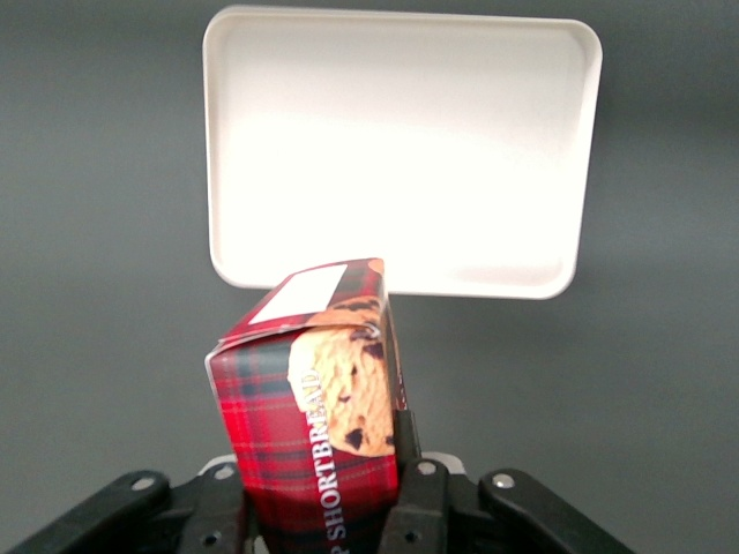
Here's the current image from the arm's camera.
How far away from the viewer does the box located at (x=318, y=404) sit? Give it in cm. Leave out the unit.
9.3
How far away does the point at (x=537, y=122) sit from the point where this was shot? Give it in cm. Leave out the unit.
43.7
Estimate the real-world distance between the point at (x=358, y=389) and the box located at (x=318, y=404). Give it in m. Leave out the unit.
0.009
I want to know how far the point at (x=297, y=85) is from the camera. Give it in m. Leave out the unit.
0.438
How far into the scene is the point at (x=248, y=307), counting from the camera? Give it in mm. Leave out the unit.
496
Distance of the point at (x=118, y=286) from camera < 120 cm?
yes
